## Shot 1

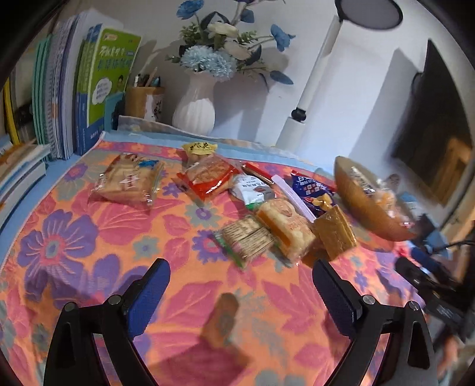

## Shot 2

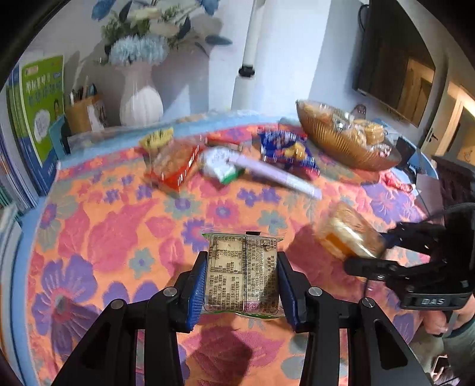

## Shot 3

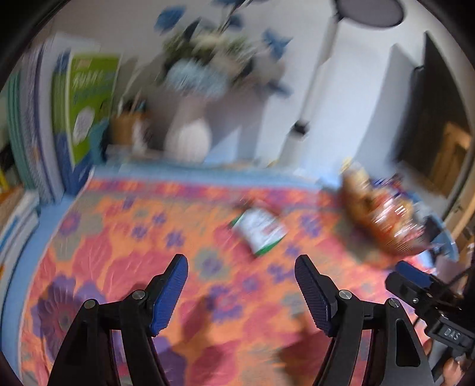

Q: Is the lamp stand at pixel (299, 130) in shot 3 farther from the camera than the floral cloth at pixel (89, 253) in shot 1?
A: Yep
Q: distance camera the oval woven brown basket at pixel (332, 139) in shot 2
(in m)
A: About 0.291 m
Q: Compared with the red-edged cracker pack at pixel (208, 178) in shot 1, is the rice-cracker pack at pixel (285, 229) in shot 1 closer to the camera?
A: Yep
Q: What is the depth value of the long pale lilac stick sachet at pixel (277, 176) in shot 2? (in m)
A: About 0.243 m
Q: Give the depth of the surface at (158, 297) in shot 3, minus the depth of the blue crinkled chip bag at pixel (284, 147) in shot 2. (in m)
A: -0.207 m
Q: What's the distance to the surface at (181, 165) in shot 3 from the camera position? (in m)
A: About 0.333 m
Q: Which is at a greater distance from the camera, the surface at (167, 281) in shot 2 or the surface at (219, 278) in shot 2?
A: The surface at (167, 281) in shot 2
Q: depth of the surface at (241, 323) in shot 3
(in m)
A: About 0.158 m
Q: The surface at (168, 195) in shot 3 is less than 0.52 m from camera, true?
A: Yep
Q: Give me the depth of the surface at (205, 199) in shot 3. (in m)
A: About 0.296 m
